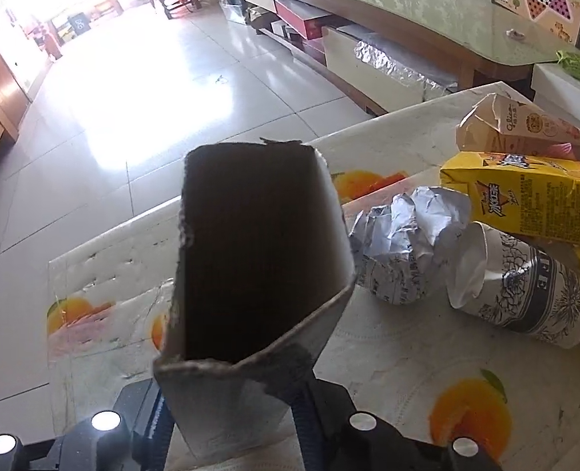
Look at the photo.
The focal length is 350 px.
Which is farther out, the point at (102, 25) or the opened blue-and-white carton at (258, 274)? the point at (102, 25)
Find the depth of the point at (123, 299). 23.1cm
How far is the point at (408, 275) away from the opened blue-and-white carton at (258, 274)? 9.7cm
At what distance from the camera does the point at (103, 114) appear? 143.7cm
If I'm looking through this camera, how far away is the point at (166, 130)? 120.3cm
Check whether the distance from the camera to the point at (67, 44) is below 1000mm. no
